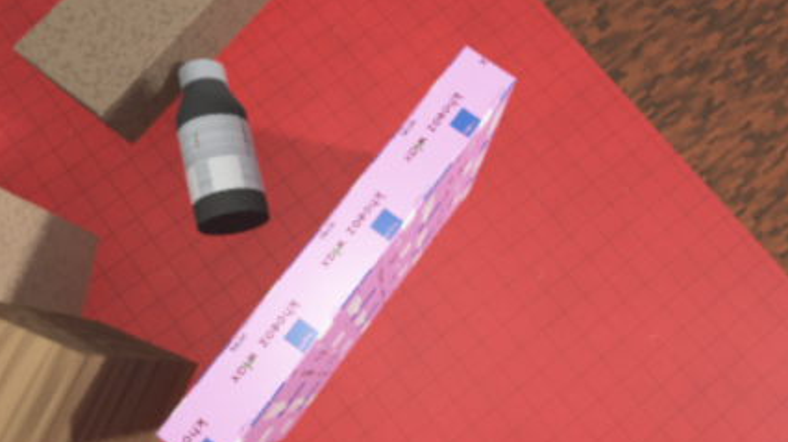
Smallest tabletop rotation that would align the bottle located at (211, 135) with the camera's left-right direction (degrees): 75°
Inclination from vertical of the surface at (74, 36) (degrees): 90°
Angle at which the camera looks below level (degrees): 74°
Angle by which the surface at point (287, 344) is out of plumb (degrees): 90°
